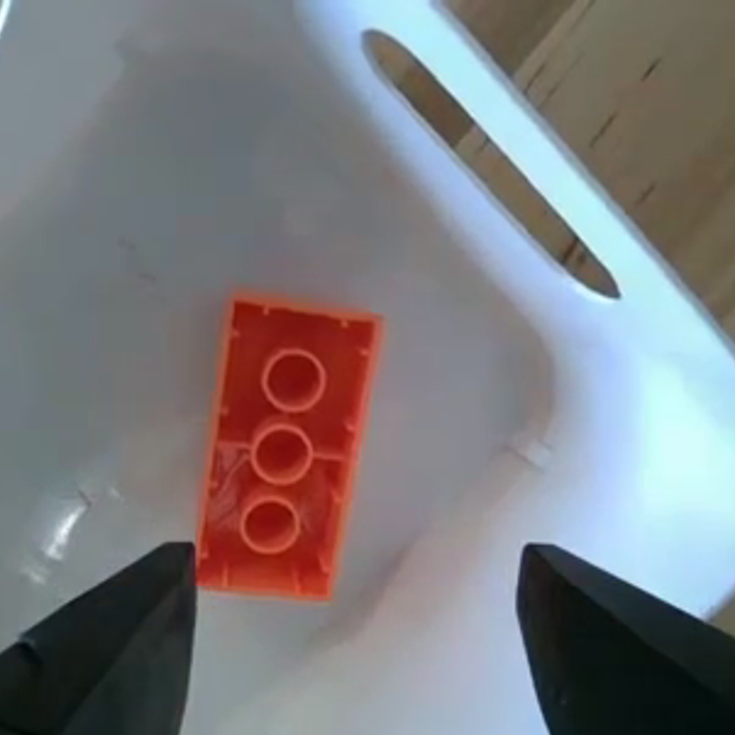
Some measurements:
1. Longest side of the orange block — how long? Reply in plain English.
around 62 millimetres
2. Need depth of the orange block from the camera. Reply in plain English.
It's 161 millimetres away.
3. Judging by the image, how wide do you think the orange block is? Reply in plain English.
Close to 31 millimetres.
